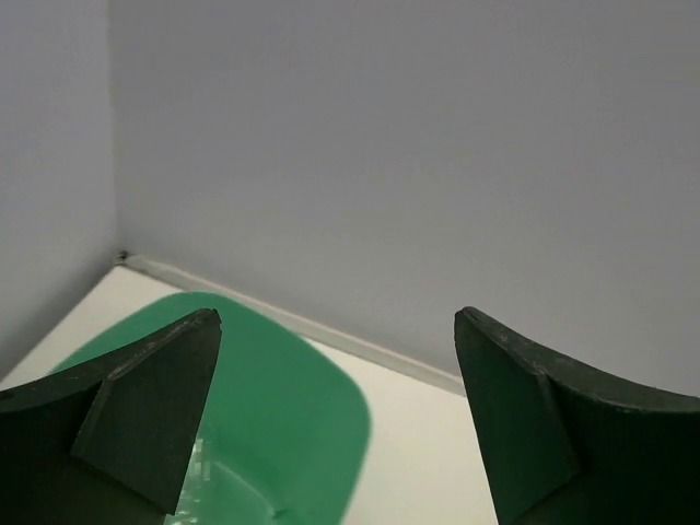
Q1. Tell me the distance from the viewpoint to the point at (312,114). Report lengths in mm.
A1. about 508 mm

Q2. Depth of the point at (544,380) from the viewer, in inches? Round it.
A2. about 3 in

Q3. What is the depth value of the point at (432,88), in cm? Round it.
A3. about 46 cm

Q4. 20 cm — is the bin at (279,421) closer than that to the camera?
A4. no

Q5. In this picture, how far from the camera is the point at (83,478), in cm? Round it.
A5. about 8 cm

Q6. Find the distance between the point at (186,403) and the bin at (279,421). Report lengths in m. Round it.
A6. about 0.32 m

